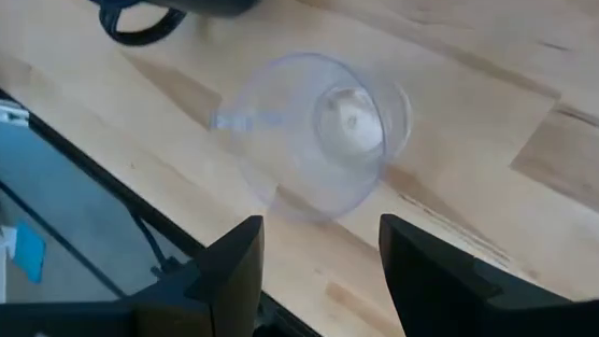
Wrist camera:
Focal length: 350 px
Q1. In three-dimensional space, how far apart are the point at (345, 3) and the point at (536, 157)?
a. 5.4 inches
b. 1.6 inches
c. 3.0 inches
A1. a.

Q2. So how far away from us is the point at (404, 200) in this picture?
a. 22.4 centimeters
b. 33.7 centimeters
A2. a.

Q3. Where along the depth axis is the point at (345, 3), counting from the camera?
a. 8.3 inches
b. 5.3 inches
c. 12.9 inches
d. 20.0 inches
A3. a.

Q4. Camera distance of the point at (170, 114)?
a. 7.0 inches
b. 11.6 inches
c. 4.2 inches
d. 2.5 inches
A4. b.

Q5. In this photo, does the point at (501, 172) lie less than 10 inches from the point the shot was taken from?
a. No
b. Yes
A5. b.

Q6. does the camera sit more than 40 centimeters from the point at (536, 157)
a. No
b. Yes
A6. a.

